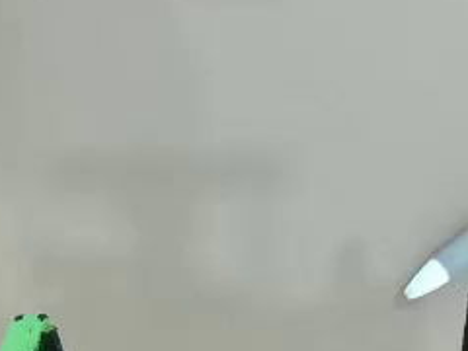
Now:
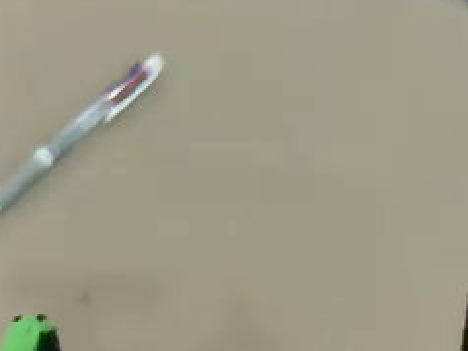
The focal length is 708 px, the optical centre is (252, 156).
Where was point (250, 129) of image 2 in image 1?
out of view
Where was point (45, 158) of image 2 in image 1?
out of view
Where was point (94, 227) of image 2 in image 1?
out of view
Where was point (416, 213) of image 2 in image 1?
out of view
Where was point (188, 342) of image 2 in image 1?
out of view
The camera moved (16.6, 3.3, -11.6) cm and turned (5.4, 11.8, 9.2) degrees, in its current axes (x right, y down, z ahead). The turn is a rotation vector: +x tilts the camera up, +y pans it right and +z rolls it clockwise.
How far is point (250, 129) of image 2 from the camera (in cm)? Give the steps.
Same point in image 1: out of view, so can't triangulate
Depth by eye ≈ 42.7 cm
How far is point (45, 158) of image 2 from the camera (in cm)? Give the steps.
Same point in image 1: out of view, so can't triangulate
Depth by eye ≈ 38.0 cm
